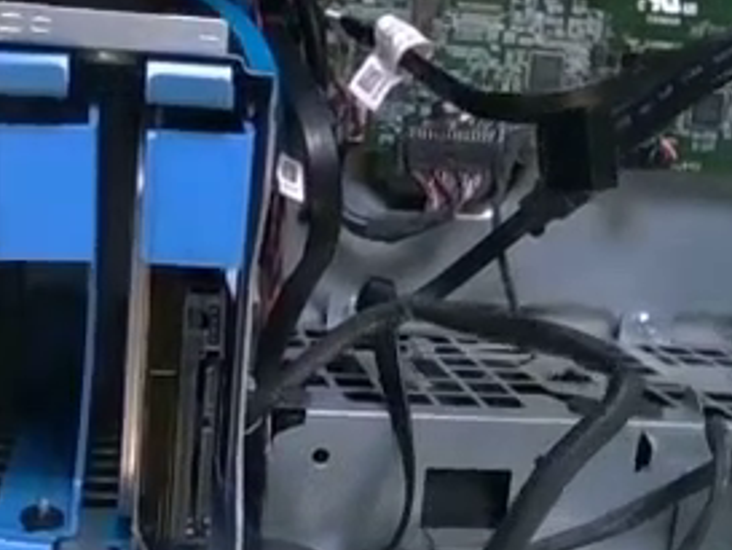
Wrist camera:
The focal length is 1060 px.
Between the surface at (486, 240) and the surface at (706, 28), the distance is 10.3 centimetres.
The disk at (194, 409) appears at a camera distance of 21.5 centimetres.
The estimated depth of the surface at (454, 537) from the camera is 28.8 centimetres.
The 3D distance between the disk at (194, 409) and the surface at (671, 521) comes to 14.5 centimetres.
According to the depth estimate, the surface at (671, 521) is 29.5 centimetres from the camera.
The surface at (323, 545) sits 28.4 centimetres from the camera.
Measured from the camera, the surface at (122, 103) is 20.2 centimetres away.
